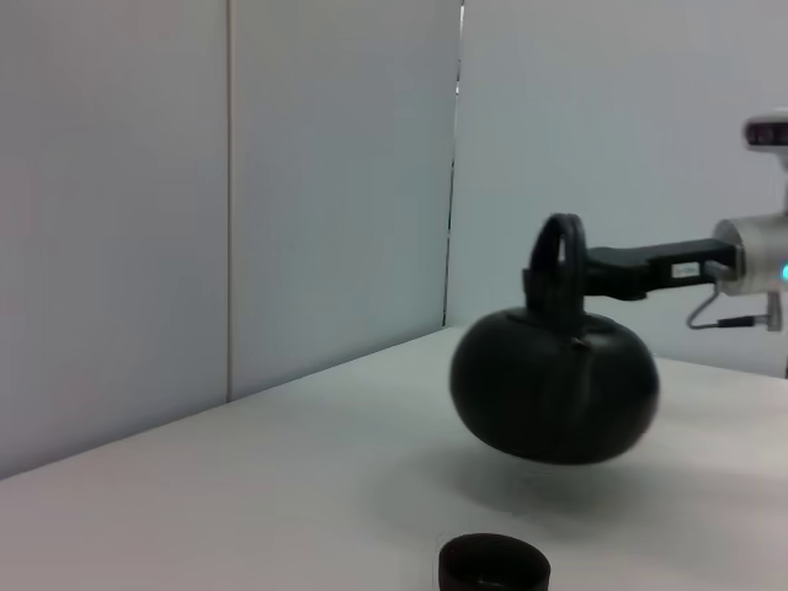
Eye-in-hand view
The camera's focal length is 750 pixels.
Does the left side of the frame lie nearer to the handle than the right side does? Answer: no
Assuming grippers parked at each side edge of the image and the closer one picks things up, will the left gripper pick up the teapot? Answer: no
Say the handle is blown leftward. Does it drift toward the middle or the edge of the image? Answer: the middle
